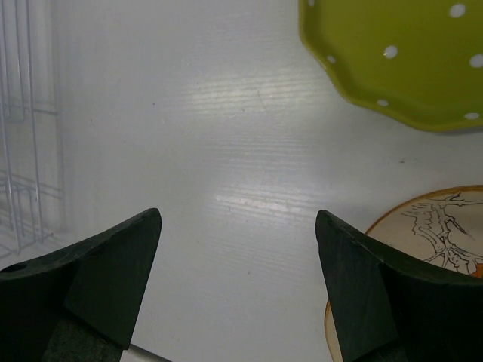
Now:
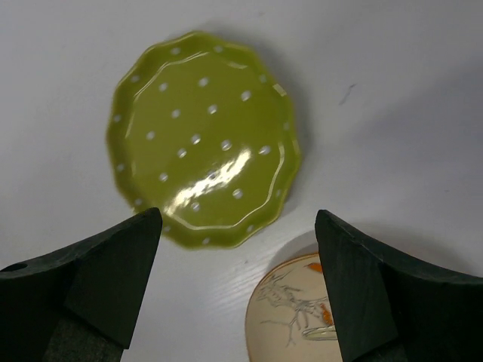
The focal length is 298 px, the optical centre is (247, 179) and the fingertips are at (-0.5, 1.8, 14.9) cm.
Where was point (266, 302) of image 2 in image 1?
[410, 221]
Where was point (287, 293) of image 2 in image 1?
[444, 228]
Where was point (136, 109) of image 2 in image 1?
out of view
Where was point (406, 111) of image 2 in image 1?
out of view
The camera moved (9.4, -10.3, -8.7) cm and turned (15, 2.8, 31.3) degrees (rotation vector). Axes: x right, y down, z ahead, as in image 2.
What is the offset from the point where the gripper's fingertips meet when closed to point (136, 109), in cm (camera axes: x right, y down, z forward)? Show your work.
Same point in image 1: out of view, so can't triangulate
Estimated depth ≈ 29.6 cm
Right of the camera = (x - centre x) × depth / focal length = (136 - 247) × 29.6 / 298 = -11.0 cm
Down from the camera = (y - centre y) × depth / focal length = (109 - 179) × 29.6 / 298 = -7.0 cm
From the fingertips = (right, down, depth) - fingertips = (-11.0, -7.0, 29.6) - (-0.5, 1.8, 14.9) = (-10.5, -8.8, 14.7) cm
Is that point where the fingertips would close? no
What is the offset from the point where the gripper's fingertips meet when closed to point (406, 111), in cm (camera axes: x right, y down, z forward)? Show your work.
Same point in image 1: out of view, so can't triangulate
Estimated depth ≈ 22.5 cm
Right of the camera = (x - centre x) × depth / focal length = (406 - 247) × 22.5 / 298 = 12.0 cm
Down from the camera = (y - centre y) × depth / focal length = (111 - 179) × 22.5 / 298 = -5.1 cm
From the fingertips = (right, down, depth) - fingertips = (12.0, -5.1, 22.5) - (-0.5, 1.8, 14.9) = (12.5, -6.9, 7.6) cm
Is that point where the fingertips would close? no
